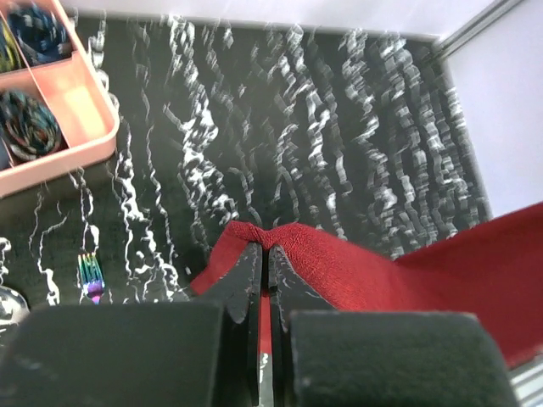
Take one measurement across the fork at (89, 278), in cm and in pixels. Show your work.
Real size ≈ 2.6 cm
Opposite edges: (81, 281), (102, 276)
Size in pixels = √((102 − 81)² + (281 − 276)²) = 22 px
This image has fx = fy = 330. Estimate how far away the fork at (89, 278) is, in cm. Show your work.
Distance from the camera = focal length × real size / size in pixels = 330 × 2.6 / 22 = 39.0 cm
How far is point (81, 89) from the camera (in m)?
0.462
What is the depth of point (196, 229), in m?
0.487
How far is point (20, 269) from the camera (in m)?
0.403
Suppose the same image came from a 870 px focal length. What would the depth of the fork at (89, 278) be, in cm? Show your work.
Distance from the camera = focal length × real size / size in pixels = 870 × 2.6 / 22 = 102.8 cm
